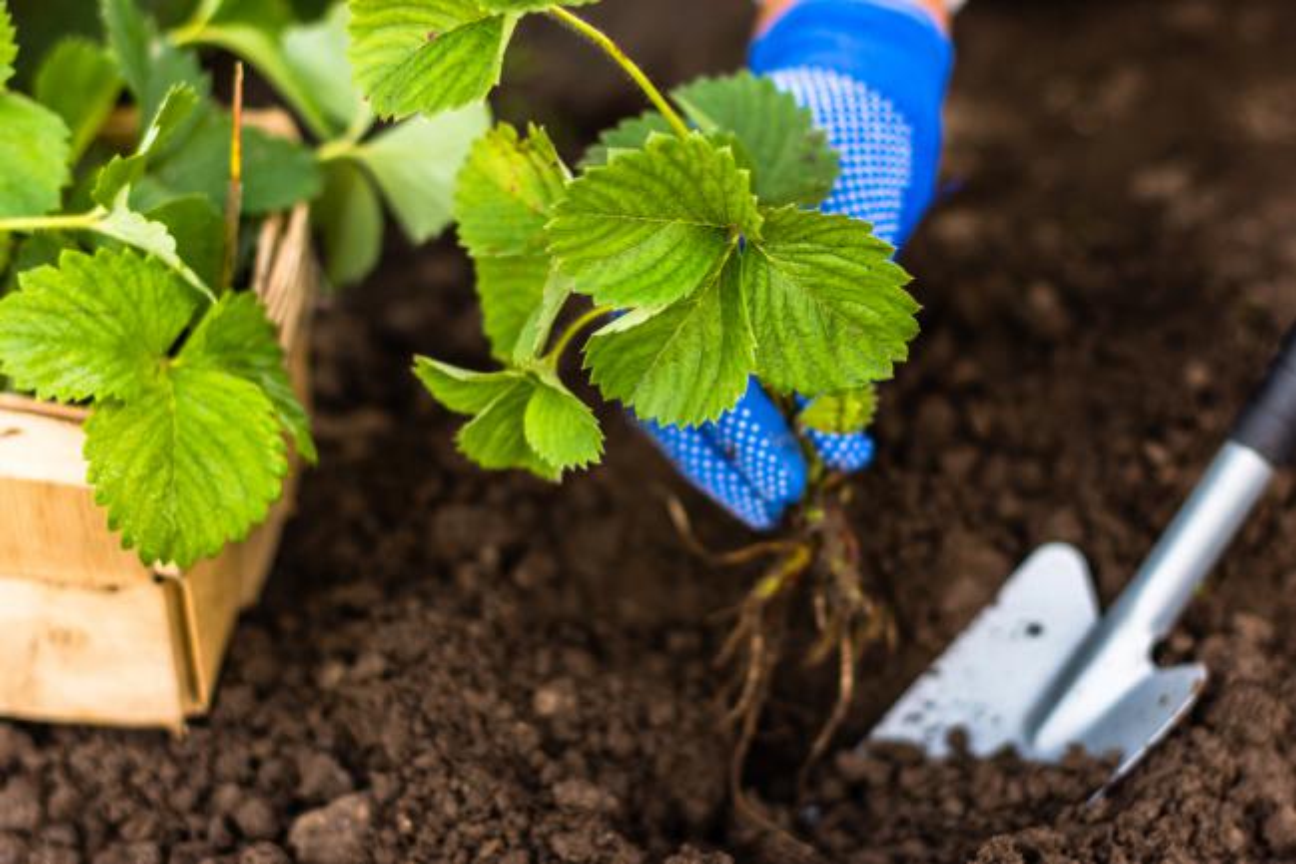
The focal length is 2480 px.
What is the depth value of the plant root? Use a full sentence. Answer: Along the camera's viewing axis, the plant root is 870 mm out.
